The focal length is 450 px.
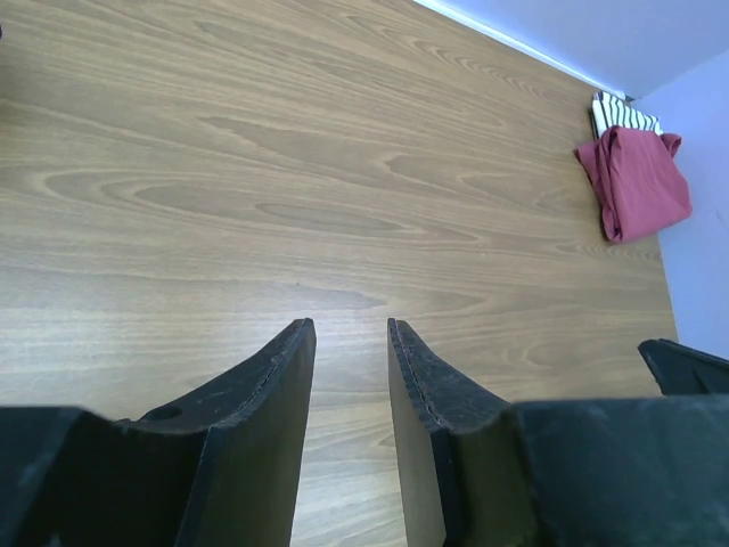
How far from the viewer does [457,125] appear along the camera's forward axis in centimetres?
54.4

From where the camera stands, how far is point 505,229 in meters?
0.549

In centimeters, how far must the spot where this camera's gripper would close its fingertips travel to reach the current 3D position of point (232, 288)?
23.8

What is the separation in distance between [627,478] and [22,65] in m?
0.427

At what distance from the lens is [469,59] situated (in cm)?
58.6

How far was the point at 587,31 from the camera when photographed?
653 mm

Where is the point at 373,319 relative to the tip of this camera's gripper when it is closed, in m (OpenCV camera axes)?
(0.011, 0.022, 0.276)

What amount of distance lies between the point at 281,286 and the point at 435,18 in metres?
0.419

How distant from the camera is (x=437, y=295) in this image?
47.2cm

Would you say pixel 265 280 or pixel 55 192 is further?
pixel 265 280

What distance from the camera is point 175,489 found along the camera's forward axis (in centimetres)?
4.9

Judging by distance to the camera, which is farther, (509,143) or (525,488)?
(509,143)

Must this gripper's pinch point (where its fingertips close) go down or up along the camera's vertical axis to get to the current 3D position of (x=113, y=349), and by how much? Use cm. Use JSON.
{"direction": "down", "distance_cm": 3.3}

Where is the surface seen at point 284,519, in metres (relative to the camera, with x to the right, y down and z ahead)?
(-0.017, 0.050, 0.092)

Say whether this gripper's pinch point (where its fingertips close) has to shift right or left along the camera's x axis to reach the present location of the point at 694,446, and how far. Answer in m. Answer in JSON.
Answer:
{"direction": "right", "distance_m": 0.030}

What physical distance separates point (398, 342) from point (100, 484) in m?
0.086

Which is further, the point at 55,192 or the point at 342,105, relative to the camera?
the point at 342,105

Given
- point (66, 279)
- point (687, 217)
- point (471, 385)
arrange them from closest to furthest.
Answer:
1. point (471, 385)
2. point (66, 279)
3. point (687, 217)

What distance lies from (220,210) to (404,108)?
0.253 metres

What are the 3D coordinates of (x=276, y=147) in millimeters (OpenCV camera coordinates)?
(-84, -122, 409)

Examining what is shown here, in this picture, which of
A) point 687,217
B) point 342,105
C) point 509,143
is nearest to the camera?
point 342,105

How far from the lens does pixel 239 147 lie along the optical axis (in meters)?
0.392

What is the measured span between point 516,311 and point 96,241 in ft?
1.422

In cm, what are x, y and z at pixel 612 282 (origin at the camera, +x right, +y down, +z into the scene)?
(35.8, 0.3, 64.8)

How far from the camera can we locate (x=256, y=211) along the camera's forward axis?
0.387 meters

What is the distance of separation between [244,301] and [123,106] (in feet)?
0.591

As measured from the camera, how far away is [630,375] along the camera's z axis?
2.047 feet
